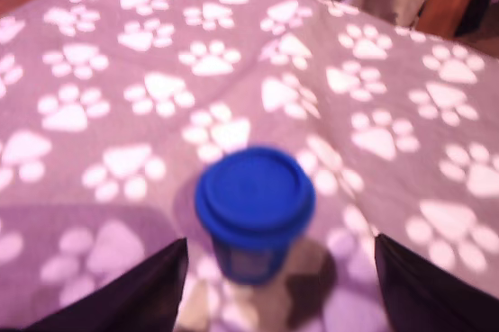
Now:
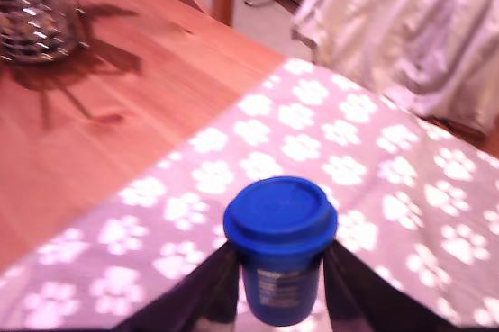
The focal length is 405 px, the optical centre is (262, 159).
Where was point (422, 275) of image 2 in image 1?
[317, 179]
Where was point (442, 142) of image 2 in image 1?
[348, 18]
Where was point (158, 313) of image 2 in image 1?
on the gripper
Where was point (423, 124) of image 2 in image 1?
[322, 0]
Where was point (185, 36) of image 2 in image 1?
out of view
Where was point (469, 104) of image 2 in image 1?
[385, 1]
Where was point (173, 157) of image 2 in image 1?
out of view
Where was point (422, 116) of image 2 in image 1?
hidden
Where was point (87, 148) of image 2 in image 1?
out of view
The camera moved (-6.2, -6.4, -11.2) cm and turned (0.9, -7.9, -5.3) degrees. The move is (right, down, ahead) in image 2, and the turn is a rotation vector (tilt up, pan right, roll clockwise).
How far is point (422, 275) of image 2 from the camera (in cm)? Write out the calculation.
In image 1: (317, 179)
Lens distortion: small
With the camera's turn undone = (317, 179) rotated by (-0.9, 7.9, 5.3) degrees = (373, 194)
Parallax in y = 194 - 275 = -81 px
Pixels from centre = 194 - 159 = 35 px
Depth = (focal length · move down - pixels from centre · move ahead) / parallax = (405 · (-6.4) - 35 · (-11.2)) / (-81) = (-2592 - (-392)) / (-81) = -2200 / (-81) = 27.2 cm
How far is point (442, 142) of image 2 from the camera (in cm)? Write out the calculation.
In image 1: (348, 18)
Lens distortion: small
With the camera's turn undone = (348, 18) rotated by (-0.9, 7.9, 5.3) degrees = (421, 31)
Parallax in y = 31 - 142 = -111 px
Pixels from centre = 31 - 159 = -128 px
Depth = (focal length · move down - pixels from centre · move ahead) / parallax = (405 · (-6.4) - (-128) · (-11.2)) / (-111) = (-2592 - 1433.6) / (-111) = -4025.6 / (-111) = 36.3 cm
